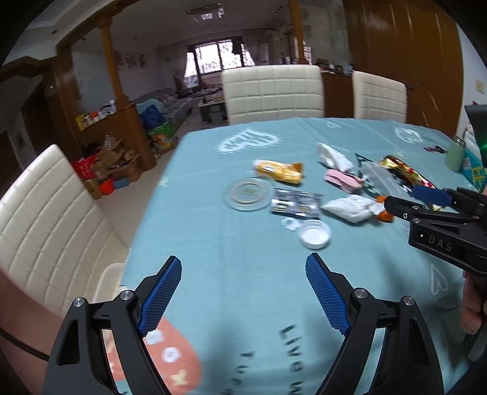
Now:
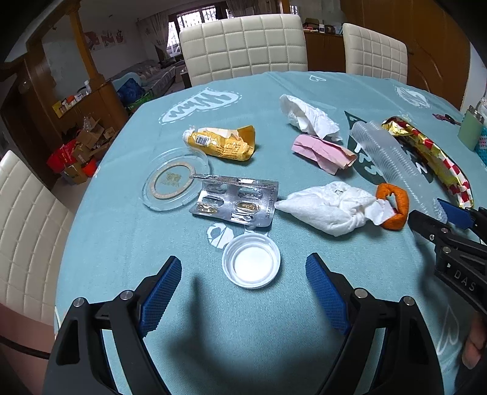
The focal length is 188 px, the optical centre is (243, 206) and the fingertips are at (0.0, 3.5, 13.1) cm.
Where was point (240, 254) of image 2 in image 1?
[307, 231]
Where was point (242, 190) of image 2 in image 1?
[300, 199]
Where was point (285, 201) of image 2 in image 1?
[325, 204]
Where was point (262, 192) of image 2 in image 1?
[312, 200]
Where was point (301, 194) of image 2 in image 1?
[334, 201]
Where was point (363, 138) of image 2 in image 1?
[368, 172]
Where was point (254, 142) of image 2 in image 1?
[302, 173]
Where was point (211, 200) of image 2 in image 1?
[281, 204]
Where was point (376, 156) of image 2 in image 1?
[376, 182]
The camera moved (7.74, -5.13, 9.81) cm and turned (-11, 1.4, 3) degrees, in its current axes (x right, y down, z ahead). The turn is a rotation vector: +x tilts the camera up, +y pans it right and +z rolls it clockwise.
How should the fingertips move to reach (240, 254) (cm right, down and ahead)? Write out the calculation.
Match in image 1: (307, 231)
Lens distortion: small
With the camera's turn undone = (307, 231) rotated by (11, -1.4, -3) degrees = (302, 191)
Disparity in y = 191 - 254 = -63 px
Pixels from centre = 191 - 206 = -15 px
Depth = (focal length · move down - pixels from centre · move ahead) / disparity = (188 · (-5.13) - (-15) · 9.81) / (-63) = (-964.44 - (-147.15)) / (-63) = -817.29 / (-63) = 13.0 cm
Right of the camera = (x - centre x) · depth / focal length = (240 - 243) · 13.0 / 188 = -0.2 cm
Down from the camera = (y - centre y) · depth / focal length = (254 - 206) · 13.0 / 188 = 3.3 cm
Offset = (right, down, depth) - fingertips = (-0.2, 3.3, 13.0) - (0.0, 3.5, 13.1) = (-0.2, -0.2, -0.1) cm
Between the fingers? yes
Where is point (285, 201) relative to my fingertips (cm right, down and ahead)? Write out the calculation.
Match in image 1: (325, 204)
Lens distortion: too large to triangulate
Depth ≈ 13.9 cm
Right of the camera = (x - centre x) · depth / focal length = (285 - 243) · 13.9 / 188 = 3.1 cm
Down from the camera = (y - centre y) · depth / focal length = (201 - 206) · 13.9 / 188 = -0.4 cm
Offset = (right, down, depth) - fingertips = (3.1, -0.4, 13.9) - (0.0, 3.5, 13.1) = (3.1, -3.9, 0.8) cm
Between the fingers? no
